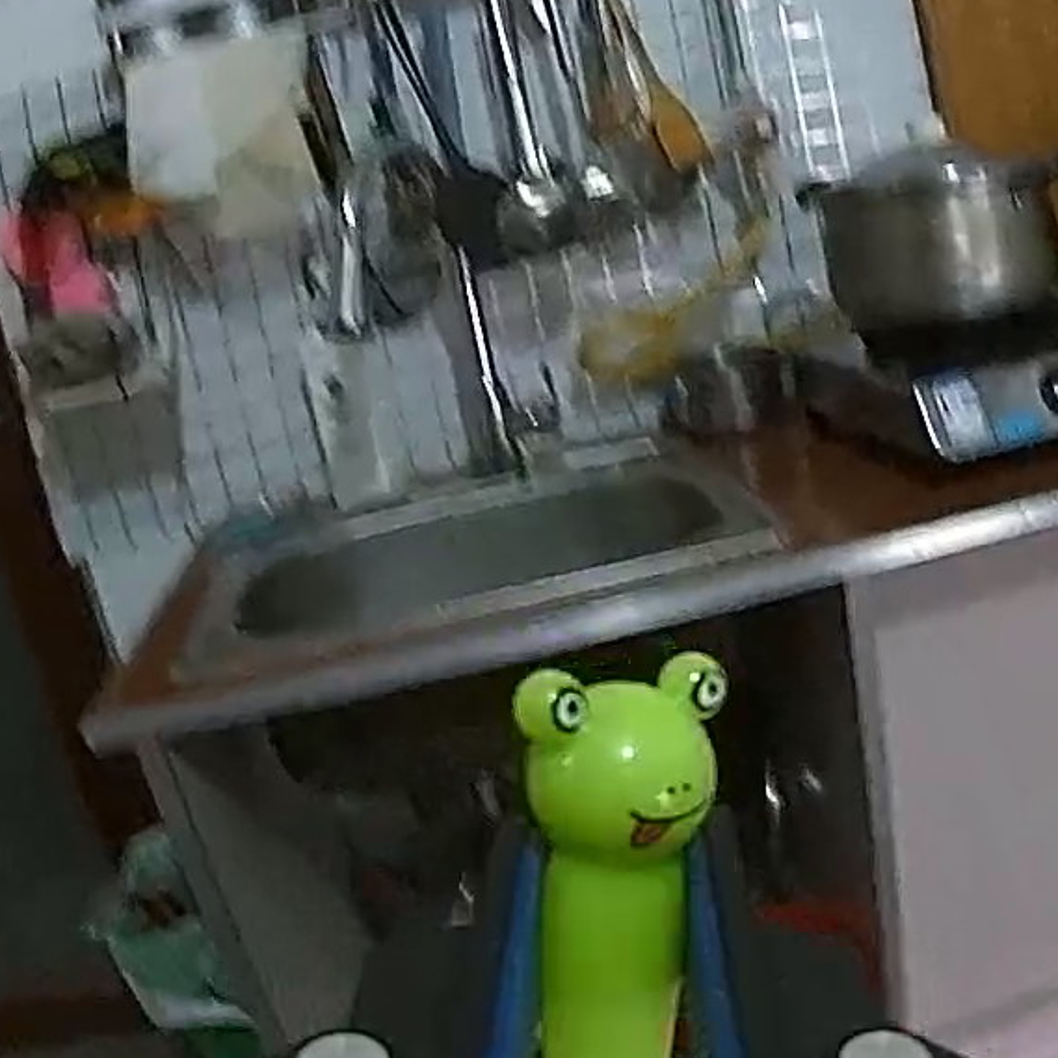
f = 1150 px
Should a claim that the pot at (936, 235) takes up less space than the green frog-head handle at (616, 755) be corrected?

yes

If the image is split into two equal columns numbered 0 and 1 from the right, which holds the pot at (936, 235), column 0 or column 1?

column 0

